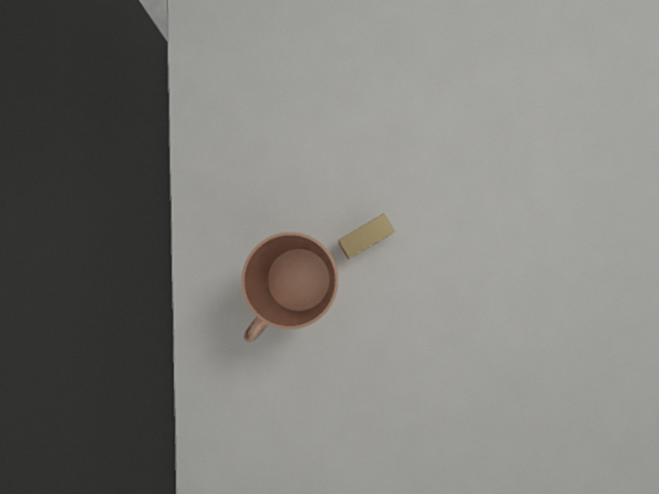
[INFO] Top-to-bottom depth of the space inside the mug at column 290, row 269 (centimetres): 8.8 centimeters
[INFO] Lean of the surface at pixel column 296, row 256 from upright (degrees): 90 degrees
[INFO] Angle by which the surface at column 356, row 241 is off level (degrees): 0 degrees
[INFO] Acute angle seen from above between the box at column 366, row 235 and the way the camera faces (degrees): 59 degrees
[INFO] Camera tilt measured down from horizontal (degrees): 85 degrees
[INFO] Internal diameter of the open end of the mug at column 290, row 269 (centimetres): 7.2 centimeters
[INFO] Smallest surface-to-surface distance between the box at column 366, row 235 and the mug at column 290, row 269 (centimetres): 1.9 centimeters
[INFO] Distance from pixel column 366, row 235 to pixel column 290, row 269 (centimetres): 8.4 centimeters
